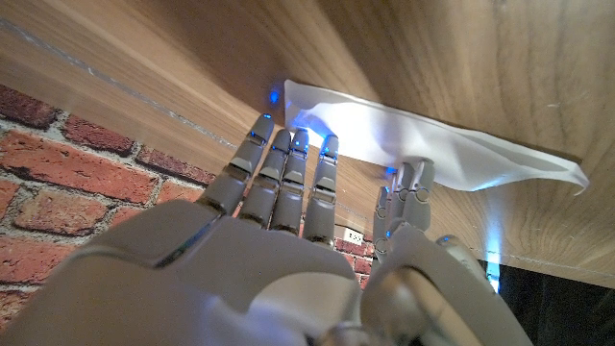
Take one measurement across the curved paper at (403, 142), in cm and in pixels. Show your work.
Actual size: about 17.7 cm
Endpoints: (285, 109), (531, 178)
Apparent size = sqrt((531 - 285)^2 + (178 - 109)^2) = 255 px
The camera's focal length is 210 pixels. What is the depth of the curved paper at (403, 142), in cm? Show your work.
Depth = focal length * actual size / apparent size = 210 * 17.7 / 255 = 14.6 cm
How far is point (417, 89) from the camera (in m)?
0.109
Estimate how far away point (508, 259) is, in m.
0.510
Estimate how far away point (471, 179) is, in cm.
17.2
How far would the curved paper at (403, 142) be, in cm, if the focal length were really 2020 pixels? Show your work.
Depth = focal length * actual size / apparent size = 2020 * 17.7 / 255 = 140.2 cm
